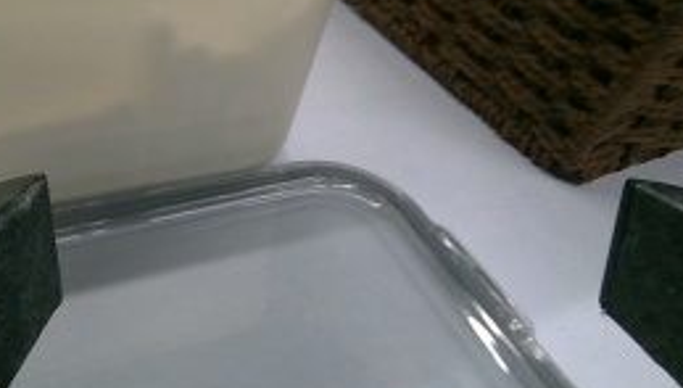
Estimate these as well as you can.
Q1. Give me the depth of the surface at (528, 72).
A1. approx. 21.7 centimeters

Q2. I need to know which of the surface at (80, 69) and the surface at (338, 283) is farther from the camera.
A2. the surface at (338, 283)

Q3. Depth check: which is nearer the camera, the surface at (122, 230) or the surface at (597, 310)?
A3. the surface at (122, 230)

